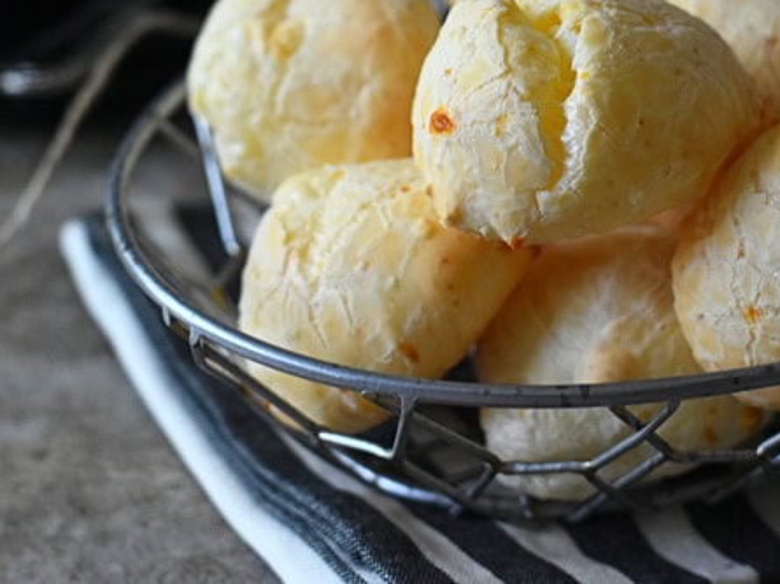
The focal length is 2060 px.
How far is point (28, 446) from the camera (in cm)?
39.7
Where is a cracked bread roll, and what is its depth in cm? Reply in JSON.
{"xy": [574, 107], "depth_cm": 32.2}
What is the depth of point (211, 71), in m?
0.371
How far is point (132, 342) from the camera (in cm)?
41.3
